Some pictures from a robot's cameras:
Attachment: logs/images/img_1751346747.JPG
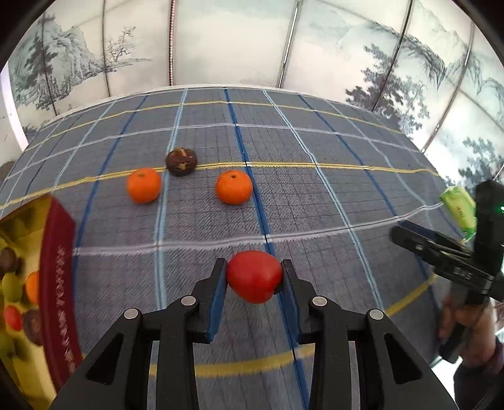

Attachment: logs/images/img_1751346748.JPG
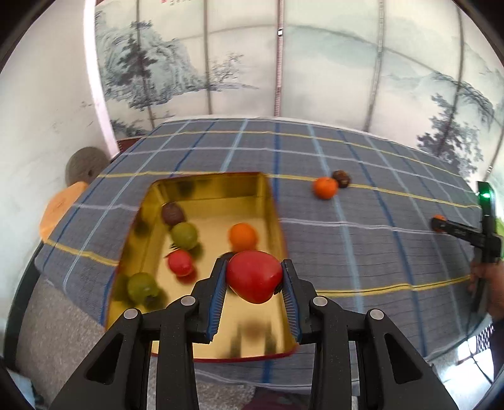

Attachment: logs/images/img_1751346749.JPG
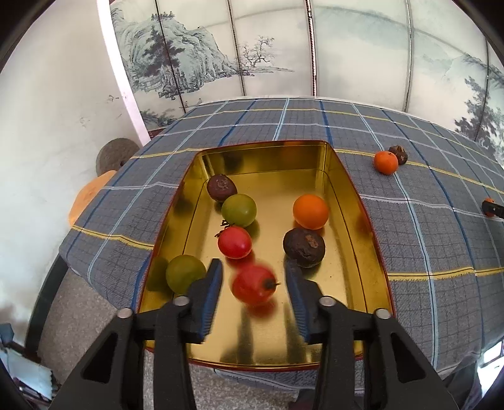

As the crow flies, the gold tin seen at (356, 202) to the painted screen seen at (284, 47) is 0.982 m.
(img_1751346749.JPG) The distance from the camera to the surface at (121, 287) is 0.172 m.
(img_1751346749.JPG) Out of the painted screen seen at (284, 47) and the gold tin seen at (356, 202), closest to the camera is the gold tin.
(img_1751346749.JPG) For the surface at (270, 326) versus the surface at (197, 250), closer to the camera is the surface at (270, 326).
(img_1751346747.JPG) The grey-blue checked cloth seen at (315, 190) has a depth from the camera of 0.236 m.
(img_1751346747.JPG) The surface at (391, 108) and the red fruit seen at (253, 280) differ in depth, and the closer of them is the red fruit seen at (253, 280).
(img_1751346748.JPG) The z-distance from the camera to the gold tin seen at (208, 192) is 0.296 m.
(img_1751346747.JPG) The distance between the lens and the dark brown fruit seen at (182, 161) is 0.207 m.
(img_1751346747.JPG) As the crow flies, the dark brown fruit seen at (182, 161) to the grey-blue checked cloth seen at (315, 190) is 0.166 m.
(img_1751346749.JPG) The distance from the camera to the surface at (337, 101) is 0.501 m.
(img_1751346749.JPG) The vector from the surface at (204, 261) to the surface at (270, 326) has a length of 0.090 m.
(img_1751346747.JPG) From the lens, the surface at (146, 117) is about 0.305 m away.
